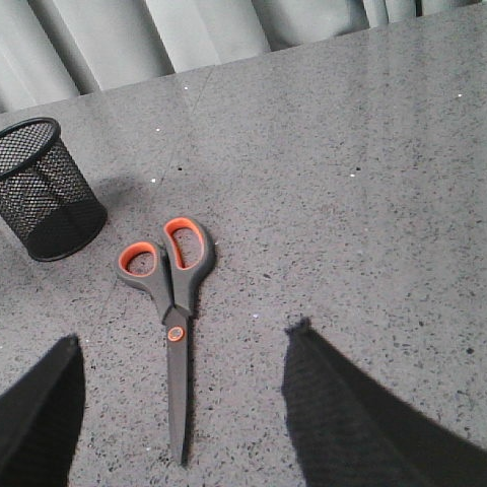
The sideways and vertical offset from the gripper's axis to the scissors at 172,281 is 0.3 in left and 3.4 in down.
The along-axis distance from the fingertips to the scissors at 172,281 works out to 8.7 in.
